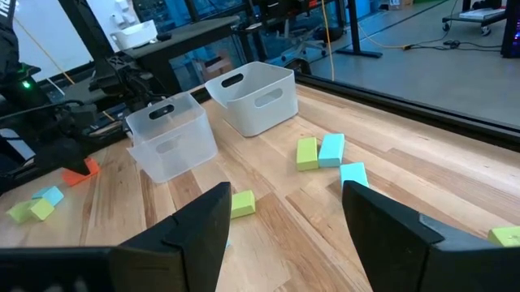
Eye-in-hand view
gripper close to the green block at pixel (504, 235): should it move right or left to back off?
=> left
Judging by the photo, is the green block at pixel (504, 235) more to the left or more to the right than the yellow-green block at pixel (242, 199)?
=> right
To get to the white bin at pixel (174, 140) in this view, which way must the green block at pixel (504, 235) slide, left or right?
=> left
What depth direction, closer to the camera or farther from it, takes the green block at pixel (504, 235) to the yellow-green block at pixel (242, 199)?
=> farther
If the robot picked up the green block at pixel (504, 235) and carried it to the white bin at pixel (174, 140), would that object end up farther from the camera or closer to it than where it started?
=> farther
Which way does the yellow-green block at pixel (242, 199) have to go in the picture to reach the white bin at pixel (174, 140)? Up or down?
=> up
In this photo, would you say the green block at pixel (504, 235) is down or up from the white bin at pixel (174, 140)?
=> down
